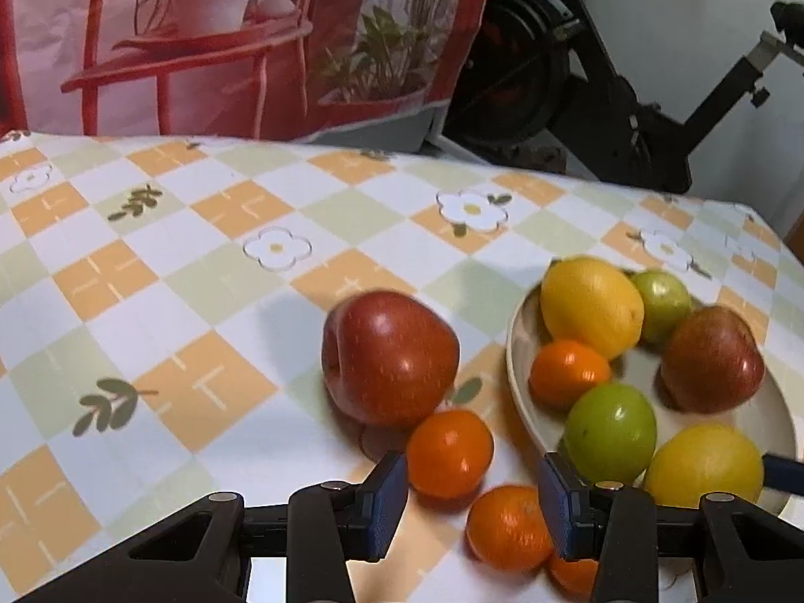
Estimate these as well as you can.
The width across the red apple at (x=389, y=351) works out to 6cm.
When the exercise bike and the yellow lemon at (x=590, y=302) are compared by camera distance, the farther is the exercise bike.
